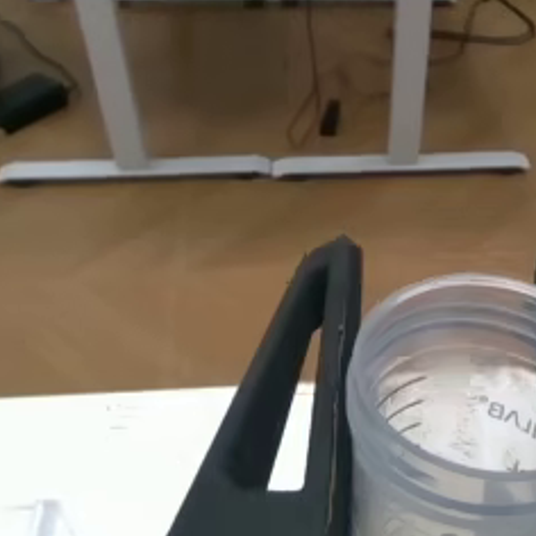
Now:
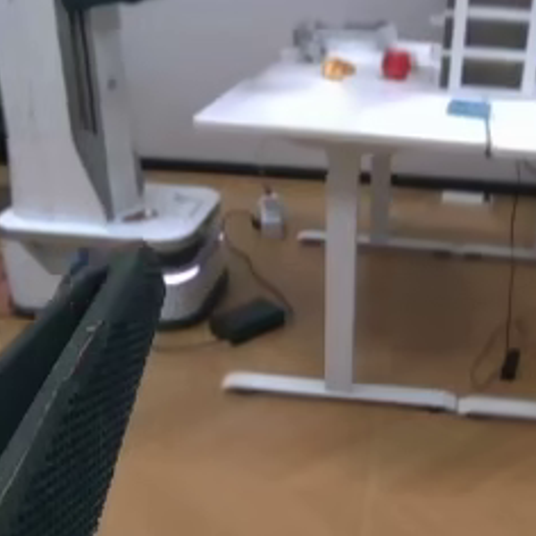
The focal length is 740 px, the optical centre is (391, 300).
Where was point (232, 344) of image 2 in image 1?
[6, 131]
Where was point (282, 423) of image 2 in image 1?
[71, 213]
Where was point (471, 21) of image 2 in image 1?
out of view
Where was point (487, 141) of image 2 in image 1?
out of view
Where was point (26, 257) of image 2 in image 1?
out of view
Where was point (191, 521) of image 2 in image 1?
out of view
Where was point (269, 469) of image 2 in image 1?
[57, 265]
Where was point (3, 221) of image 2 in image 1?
out of view
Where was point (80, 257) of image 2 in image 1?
out of view
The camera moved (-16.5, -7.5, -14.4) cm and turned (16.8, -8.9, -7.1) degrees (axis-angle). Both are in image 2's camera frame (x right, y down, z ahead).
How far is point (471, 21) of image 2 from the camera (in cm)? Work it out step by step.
In image 1: out of view, so can't triangulate
Estimated depth: about 174.6 cm
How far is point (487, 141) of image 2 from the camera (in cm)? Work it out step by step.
In image 1: out of view, so can't triangulate
Estimated depth: about 147.1 cm
